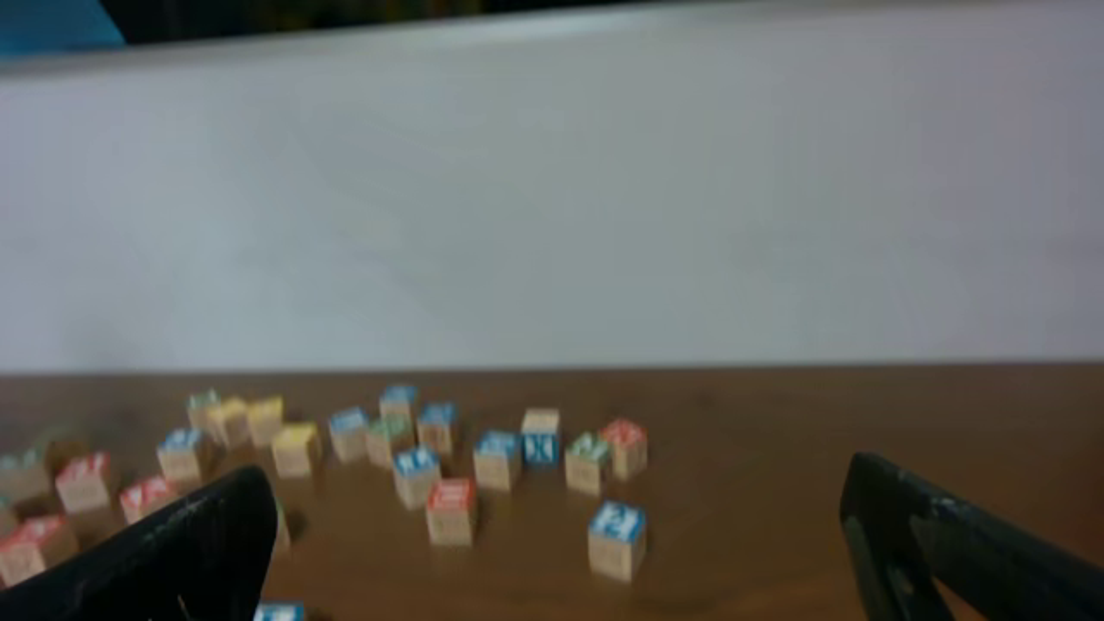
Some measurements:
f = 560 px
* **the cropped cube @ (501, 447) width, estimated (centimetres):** 4
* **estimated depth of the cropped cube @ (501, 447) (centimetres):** 45
